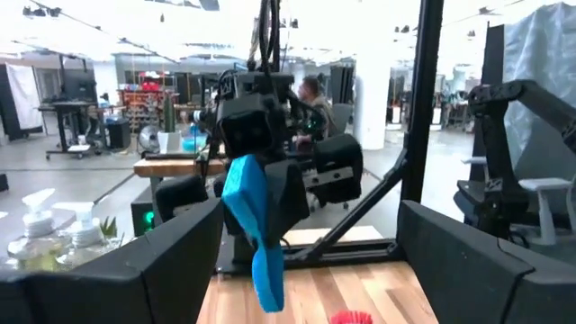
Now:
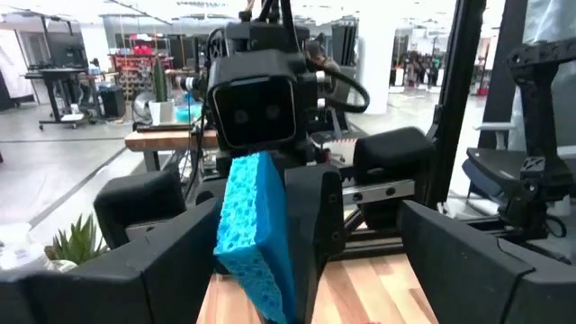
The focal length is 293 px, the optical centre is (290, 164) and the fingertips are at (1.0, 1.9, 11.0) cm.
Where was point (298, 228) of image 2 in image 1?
[272, 196]
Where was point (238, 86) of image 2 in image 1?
[234, 118]
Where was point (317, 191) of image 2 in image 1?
[284, 176]
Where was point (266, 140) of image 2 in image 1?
[254, 148]
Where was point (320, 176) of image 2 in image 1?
[286, 167]
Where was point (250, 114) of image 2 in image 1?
[243, 133]
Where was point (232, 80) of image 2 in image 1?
[231, 114]
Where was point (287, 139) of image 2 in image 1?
[268, 147]
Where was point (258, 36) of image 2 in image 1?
[260, 81]
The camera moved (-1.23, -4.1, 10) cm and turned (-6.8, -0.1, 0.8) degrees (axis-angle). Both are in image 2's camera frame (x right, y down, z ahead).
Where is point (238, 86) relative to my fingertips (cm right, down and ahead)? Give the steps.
Same point in image 1: (234, 118)
Lens distortion: too large to triangulate
Depth by eye ≈ 16.1 cm
Right of the camera = (x - centre x) · depth / focal length = (238 - 290) · 16.1 / 293 = -2.9 cm
Down from the camera = (y - centre y) · depth / focal length = (86 - 164) · 16.1 / 293 = -4.3 cm
Offset = (right, down, depth) - fingertips = (-2.9, -4.3, 16.1) - (1.0, 1.9, 11.0) = (-3.9, -6.2, 5.1) cm
Between the fingers? no
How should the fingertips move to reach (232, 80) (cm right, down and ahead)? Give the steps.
Same point in image 1: (231, 114)
Lens distortion: small
With the camera's turn undone = (231, 114) rotated by (6.8, 0.1, -0.8) degrees = (229, 78)
Shift in x = 229 - 232 = -3 px, too small to triangulate
Depth by eye ≈ 16.0 cm
Right of the camera = (x - centre x) · depth / focal length = (232 - 290) · 16.0 / 293 = -3.2 cm
Down from the camera = (y - centre y) · depth / focal length = (80 - 164) · 16.0 / 293 = -4.6 cm
Offset = (right, down, depth) - fingertips = (-3.2, -4.6, 16.0) - (1.0, 1.9, 11.0) = (-4.2, -6.5, 5.0) cm
Between the fingers? no
